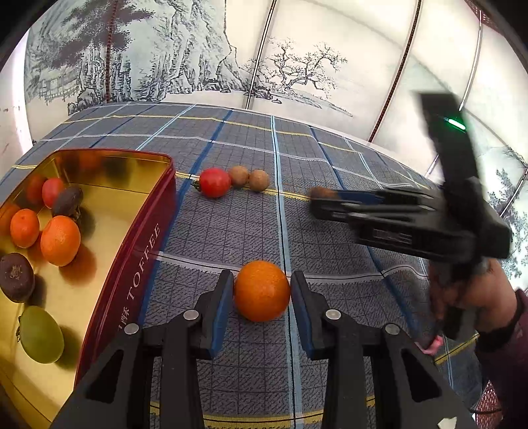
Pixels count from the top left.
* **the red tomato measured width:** 3.3 centimeters
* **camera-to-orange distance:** 10.5 centimeters
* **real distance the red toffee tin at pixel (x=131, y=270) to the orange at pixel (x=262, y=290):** 7.6 centimeters
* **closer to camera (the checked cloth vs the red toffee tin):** The red toffee tin
